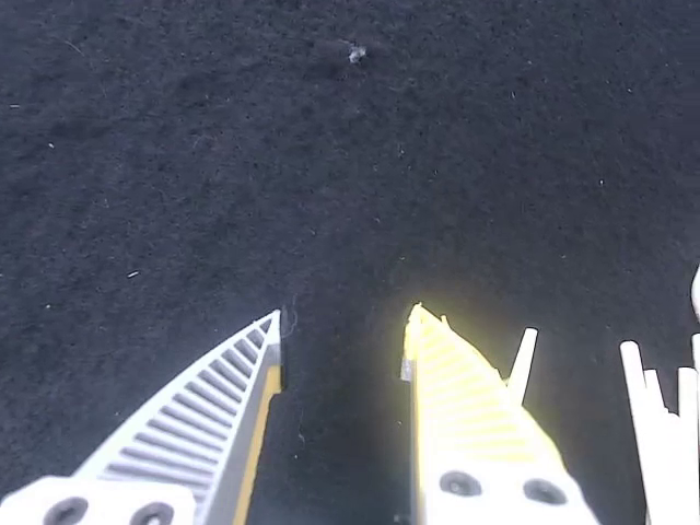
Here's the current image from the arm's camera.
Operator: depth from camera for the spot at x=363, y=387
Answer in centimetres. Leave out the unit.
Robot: 16.4
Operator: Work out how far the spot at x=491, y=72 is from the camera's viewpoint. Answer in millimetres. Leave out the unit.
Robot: 211
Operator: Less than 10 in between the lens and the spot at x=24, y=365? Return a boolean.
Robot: True
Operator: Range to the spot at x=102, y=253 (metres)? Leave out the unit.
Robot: 0.162
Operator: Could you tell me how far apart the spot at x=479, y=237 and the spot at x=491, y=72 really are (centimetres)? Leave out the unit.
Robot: 7.5
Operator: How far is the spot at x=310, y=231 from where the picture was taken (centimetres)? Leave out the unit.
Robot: 17.6
